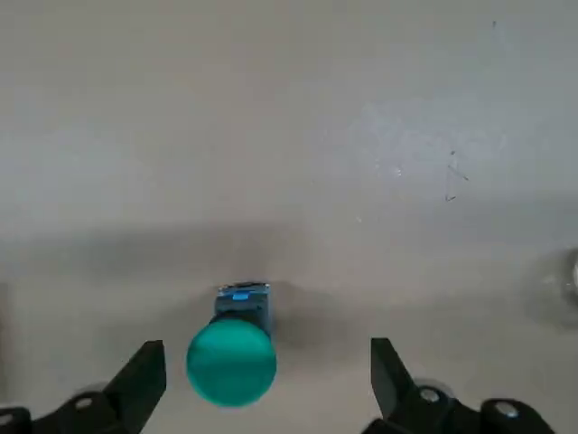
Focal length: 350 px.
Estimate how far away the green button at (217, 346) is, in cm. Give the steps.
Physical span ≈ 3.8 cm
Edge pixels: (187, 350), (273, 341)
Apparent span = sqrt((273 - 187)^2 + (350 - 341)^2) = 86 px
Distance from the camera = focal length * physical span / apparent span = 350 * 3.8 / 86 = 15.5 cm
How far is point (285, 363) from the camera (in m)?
0.225
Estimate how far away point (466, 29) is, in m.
0.213
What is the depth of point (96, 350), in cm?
22.5
